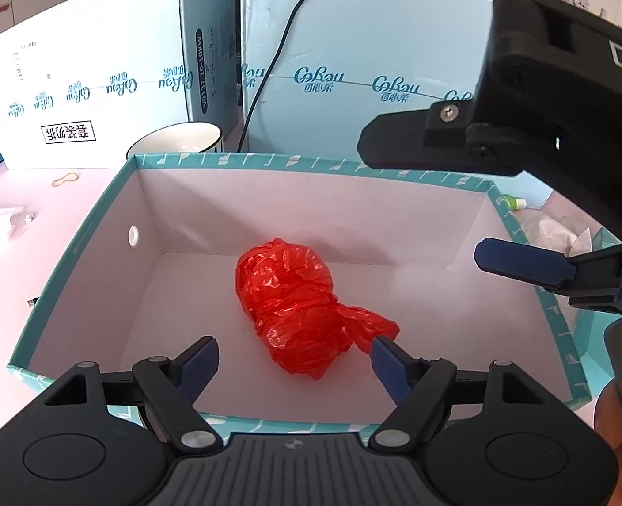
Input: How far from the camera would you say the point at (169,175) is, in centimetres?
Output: 24.9 centimetres
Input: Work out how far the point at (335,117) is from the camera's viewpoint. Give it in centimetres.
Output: 35.7 centimetres
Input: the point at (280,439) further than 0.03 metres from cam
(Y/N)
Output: Y
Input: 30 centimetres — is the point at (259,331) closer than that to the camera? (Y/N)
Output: Y
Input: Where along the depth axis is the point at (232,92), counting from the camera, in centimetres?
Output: 47.1 centimetres
